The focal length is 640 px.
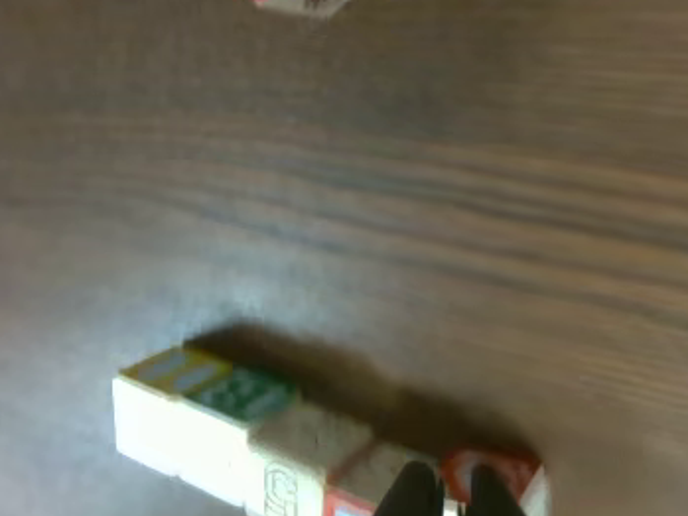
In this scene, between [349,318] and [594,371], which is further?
[349,318]

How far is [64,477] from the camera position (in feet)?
1.087

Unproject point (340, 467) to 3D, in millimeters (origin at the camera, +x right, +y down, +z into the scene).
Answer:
(-1, 64, 197)

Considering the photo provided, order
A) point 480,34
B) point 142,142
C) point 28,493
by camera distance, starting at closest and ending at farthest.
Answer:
point 480,34, point 142,142, point 28,493

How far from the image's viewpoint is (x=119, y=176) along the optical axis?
256 millimetres

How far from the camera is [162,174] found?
0.243 m

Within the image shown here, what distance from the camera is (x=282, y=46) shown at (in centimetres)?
20.0

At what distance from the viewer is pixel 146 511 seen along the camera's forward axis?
0.985ft

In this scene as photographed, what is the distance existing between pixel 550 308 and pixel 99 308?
193 millimetres

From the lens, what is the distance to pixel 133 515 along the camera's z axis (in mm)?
307

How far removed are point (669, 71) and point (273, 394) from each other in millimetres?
160

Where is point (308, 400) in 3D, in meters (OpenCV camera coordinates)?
(-0.012, 0.050, 0.229)

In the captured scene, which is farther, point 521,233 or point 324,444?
point 324,444

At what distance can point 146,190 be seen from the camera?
25.0cm

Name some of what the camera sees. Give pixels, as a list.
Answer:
- red-framed block [515,469]

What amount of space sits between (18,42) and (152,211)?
0.089 meters

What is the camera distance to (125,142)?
250 millimetres

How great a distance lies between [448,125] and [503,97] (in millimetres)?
18
